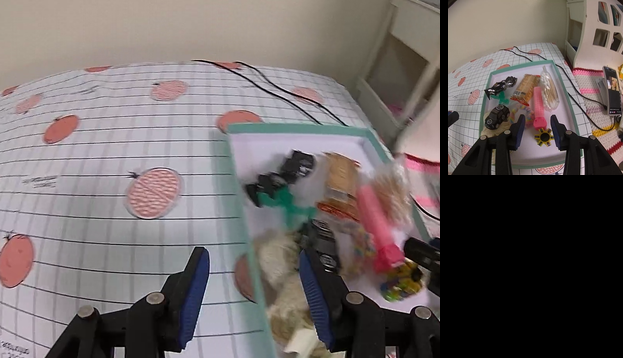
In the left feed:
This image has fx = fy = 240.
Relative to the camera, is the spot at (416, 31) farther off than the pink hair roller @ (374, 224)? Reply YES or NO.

YES

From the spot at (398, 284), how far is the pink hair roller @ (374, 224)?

7.4cm

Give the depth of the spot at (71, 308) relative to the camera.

17.1cm

